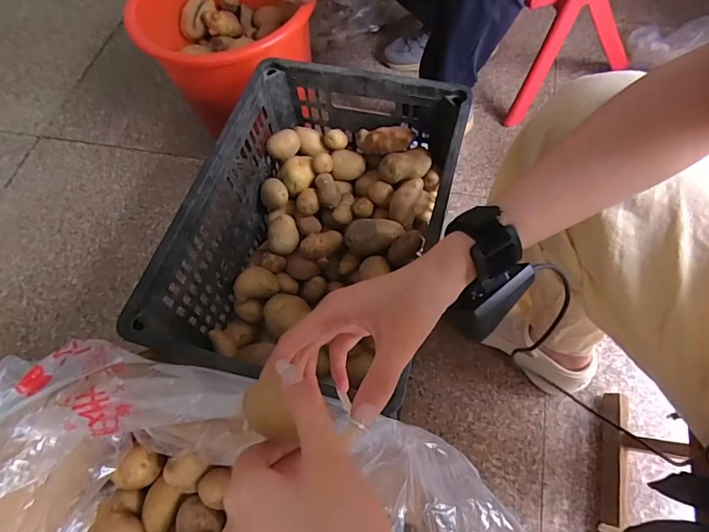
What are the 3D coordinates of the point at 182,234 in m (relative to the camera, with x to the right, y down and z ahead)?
(-0.226, -0.042, 0.569)

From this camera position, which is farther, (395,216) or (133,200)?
(133,200)

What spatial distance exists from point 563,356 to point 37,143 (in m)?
1.21

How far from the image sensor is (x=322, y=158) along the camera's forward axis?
0.73 m

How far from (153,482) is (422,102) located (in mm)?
620

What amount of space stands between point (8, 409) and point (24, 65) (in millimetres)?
1133

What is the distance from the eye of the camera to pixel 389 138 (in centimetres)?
71.2

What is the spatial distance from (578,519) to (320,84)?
76.9 centimetres

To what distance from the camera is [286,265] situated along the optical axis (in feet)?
2.45

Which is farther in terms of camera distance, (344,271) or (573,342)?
(344,271)

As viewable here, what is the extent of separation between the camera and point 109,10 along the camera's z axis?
1.24 meters

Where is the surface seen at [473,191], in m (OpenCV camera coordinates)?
(0.246, -0.155, 0.896)

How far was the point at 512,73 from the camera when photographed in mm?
1054

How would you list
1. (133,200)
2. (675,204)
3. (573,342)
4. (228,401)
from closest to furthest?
(675,204)
(228,401)
(573,342)
(133,200)

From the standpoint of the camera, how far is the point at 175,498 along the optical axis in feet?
1.52

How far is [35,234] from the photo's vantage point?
3.008ft

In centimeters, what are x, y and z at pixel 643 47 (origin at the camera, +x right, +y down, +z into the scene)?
(65.7, -49.7, 98.4)

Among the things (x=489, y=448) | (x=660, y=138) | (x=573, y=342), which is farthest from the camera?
(x=489, y=448)

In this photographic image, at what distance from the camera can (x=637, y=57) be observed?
99.6 centimetres

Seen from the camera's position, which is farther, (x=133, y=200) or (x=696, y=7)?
(x=696, y=7)

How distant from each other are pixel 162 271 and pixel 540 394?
0.61 meters

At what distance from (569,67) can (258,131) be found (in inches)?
31.40

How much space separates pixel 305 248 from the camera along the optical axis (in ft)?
2.36
